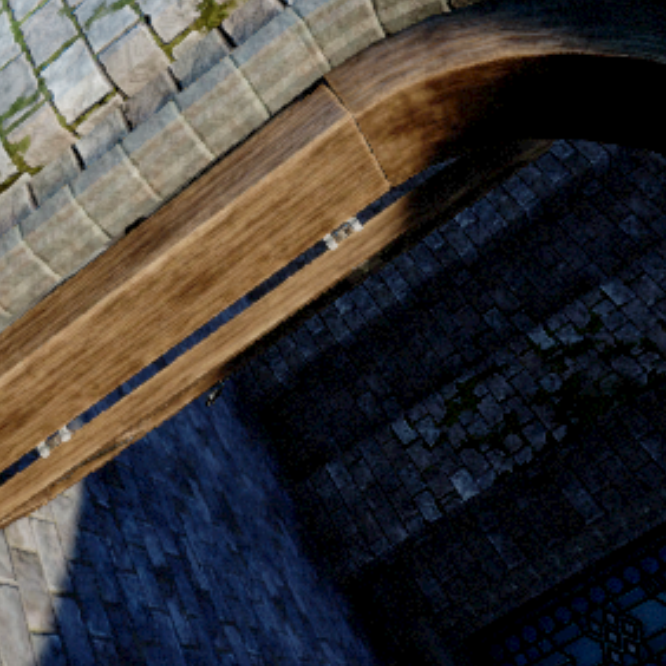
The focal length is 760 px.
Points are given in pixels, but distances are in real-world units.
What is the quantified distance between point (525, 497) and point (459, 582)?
0.95 m

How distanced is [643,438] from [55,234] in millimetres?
5950

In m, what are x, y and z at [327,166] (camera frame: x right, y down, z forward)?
(-0.03, -0.45, 2.09)

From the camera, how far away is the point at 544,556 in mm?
6399

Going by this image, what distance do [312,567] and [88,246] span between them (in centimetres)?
507

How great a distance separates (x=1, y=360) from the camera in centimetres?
211

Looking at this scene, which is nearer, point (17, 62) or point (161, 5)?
point (161, 5)

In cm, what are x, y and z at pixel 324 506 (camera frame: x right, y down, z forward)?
(-12, 165, 719)

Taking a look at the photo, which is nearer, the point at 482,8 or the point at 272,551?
the point at 482,8

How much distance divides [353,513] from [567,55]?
5733mm

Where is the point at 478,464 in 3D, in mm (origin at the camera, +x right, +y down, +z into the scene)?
(1225, 1158, 6860)

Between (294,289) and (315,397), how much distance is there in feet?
18.8

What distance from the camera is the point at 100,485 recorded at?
3.98 metres

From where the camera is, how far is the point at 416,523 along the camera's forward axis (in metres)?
6.84

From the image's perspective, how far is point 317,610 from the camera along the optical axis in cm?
595

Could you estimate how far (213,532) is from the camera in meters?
5.02

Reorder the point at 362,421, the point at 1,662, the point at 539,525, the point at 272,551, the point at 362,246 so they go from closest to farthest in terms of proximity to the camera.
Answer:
the point at 362,246 < the point at 1,662 < the point at 272,551 < the point at 539,525 < the point at 362,421

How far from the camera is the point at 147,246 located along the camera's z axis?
207cm

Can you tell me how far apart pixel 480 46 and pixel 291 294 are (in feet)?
2.87

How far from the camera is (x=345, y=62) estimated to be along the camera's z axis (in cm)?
205

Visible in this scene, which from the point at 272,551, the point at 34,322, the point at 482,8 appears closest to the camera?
the point at 482,8

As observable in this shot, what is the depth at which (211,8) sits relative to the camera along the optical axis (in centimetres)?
217
